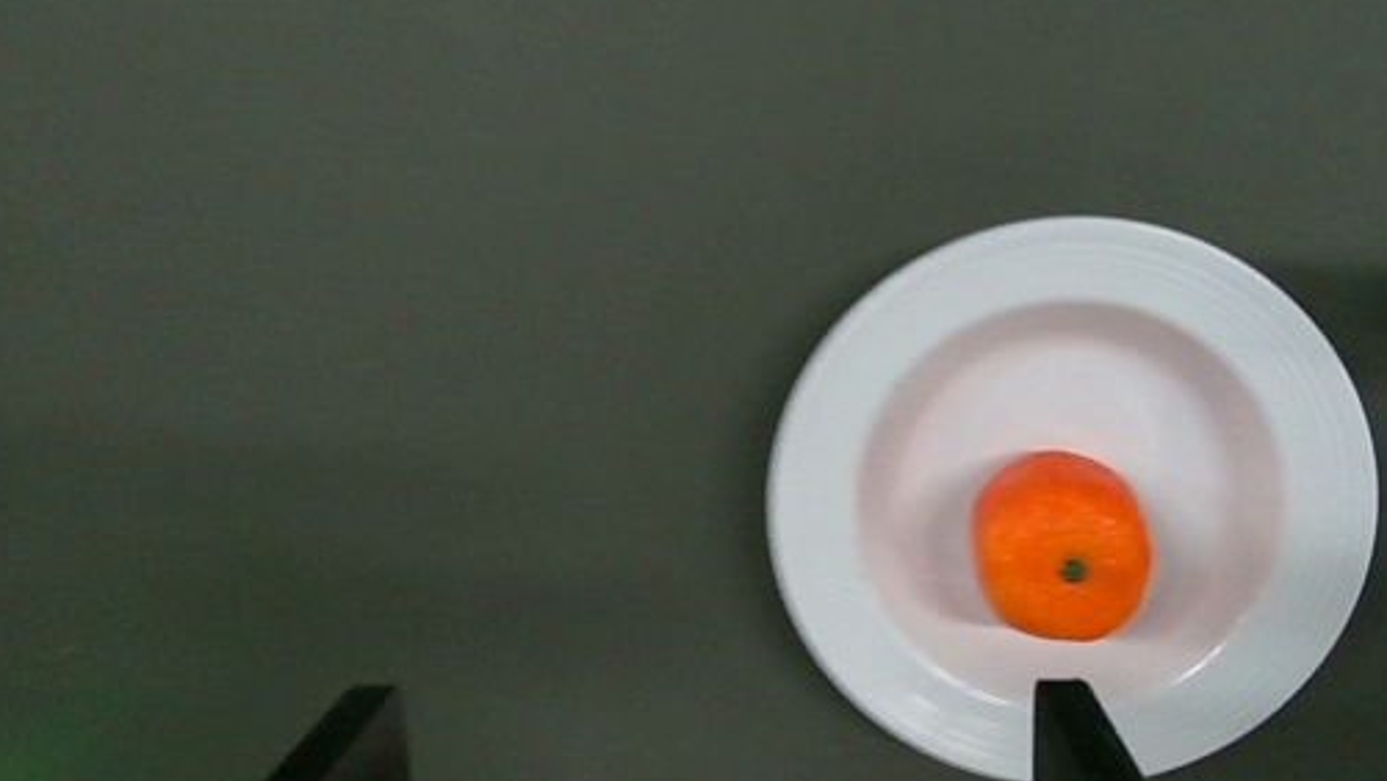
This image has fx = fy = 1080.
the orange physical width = 0.06 m
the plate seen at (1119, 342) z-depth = 0.39 m
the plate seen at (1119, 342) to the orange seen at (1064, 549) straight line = 0.09 m
